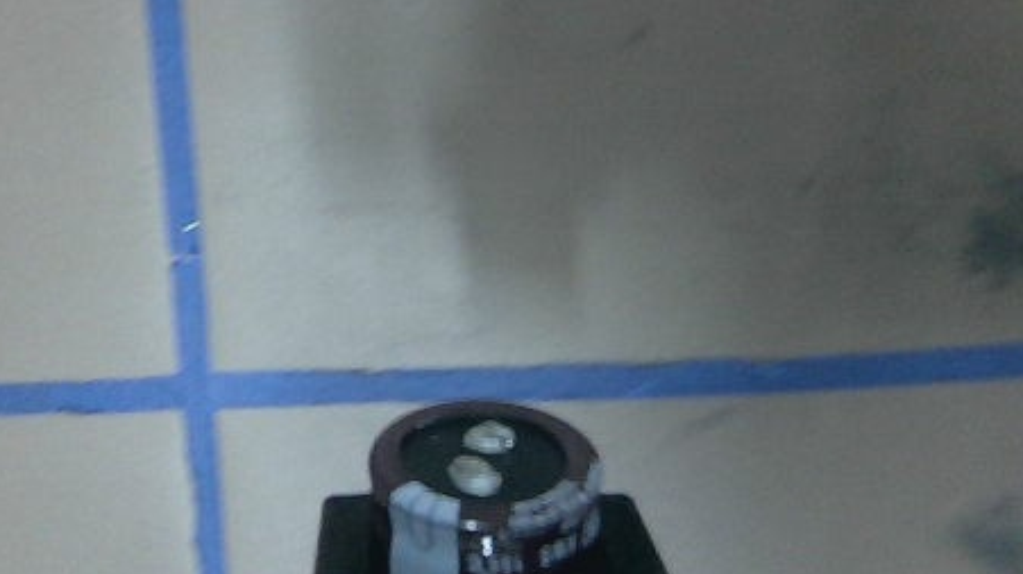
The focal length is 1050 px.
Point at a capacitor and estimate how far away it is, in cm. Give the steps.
Position in the image: (486, 486)
Edges: (379, 562), (590, 562)
Size in the image = 590 − 379 = 211 px
Physical size ≈ 2.7 cm
Distance = focal length × physical size / size in the image = 1050 × 2.7 / 211 = 13.4 cm
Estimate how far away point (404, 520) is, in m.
0.133
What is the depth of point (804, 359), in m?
0.290
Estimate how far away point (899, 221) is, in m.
0.282
